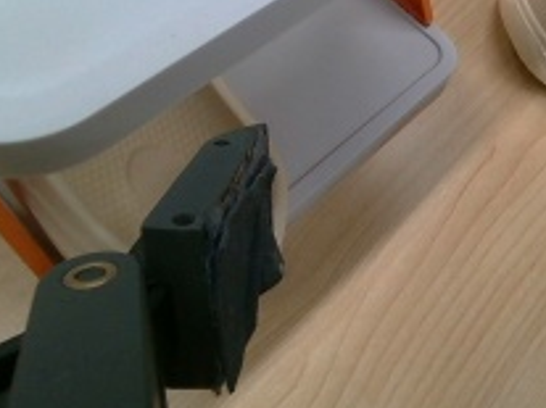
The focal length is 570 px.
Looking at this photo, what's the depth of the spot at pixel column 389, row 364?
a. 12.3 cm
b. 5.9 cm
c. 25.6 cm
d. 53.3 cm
c
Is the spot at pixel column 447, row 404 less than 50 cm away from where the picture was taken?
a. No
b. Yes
b
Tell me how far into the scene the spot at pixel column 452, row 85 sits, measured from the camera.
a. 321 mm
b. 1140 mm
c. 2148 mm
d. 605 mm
a
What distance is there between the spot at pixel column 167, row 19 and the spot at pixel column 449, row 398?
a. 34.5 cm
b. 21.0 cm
b
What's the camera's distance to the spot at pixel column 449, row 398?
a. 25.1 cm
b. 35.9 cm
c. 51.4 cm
a
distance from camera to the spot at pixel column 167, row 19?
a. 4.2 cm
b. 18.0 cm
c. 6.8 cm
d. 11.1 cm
d
